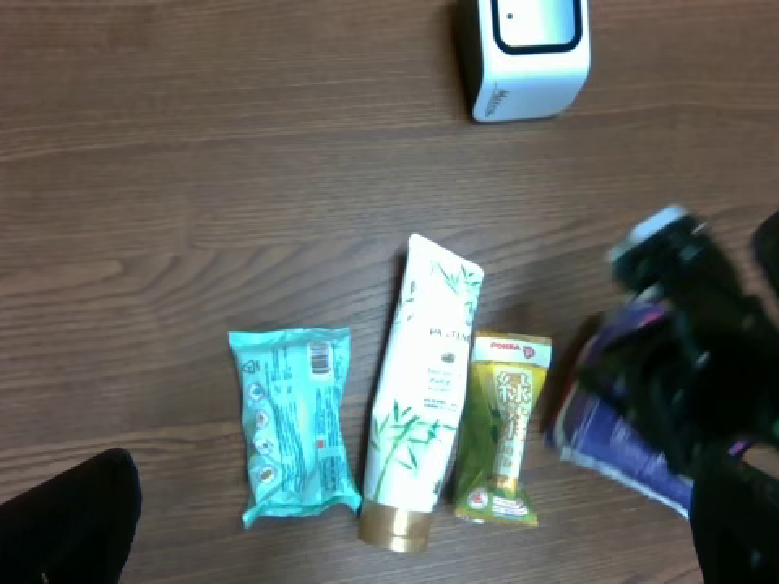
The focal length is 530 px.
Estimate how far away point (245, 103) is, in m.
0.420
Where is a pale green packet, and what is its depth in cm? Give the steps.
Position in the image: (294, 362)
Edges: (289, 329), (301, 517)
Span in the image = sqrt((301 - 289)^2 + (517 - 329)^2) = 188 px
True span ≈ 12.8 cm
Distance from the camera = focal length * true span / span in the image = 530 * 12.8 / 188 = 36.1 cm
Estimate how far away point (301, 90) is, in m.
0.430
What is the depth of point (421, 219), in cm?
42.6
